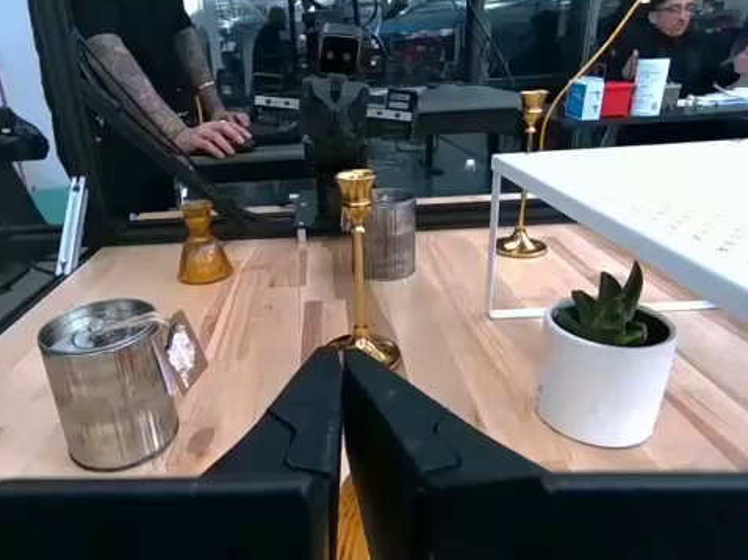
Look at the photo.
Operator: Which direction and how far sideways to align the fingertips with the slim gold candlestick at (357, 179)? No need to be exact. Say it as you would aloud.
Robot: right three centimetres
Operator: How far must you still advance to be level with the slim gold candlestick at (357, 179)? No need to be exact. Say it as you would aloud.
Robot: twenty-eight centimetres
